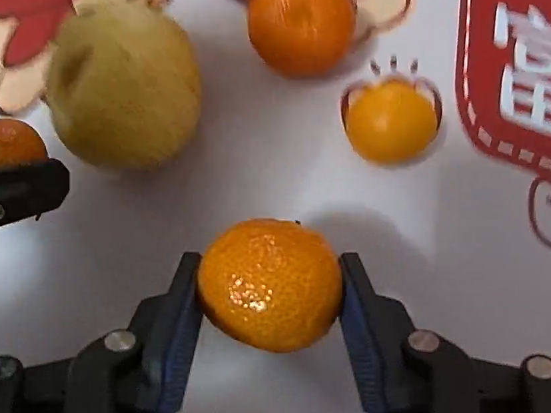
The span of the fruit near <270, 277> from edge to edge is 3.8 centimetres.
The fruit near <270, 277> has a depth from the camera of 9.7 centimetres.
